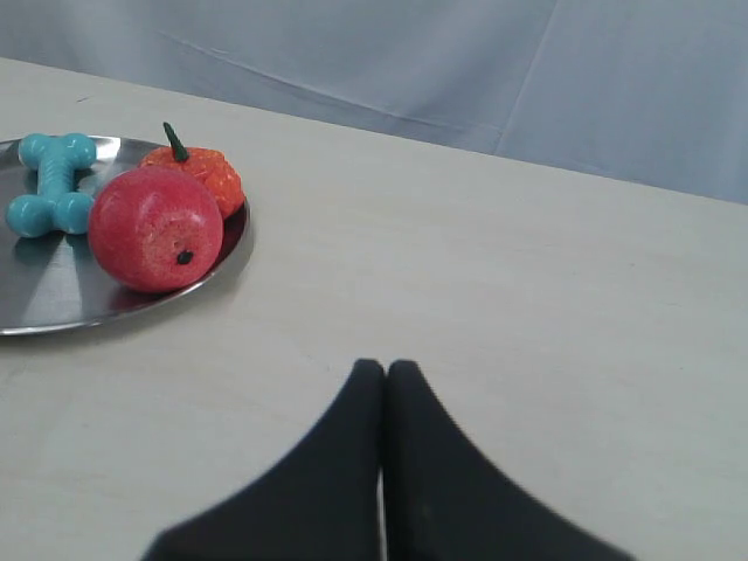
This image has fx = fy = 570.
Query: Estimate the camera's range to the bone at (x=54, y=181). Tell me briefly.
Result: Roughly 44.1 centimetres.
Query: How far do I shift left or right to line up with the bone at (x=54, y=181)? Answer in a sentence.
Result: I'd say 24.0 centimetres left.
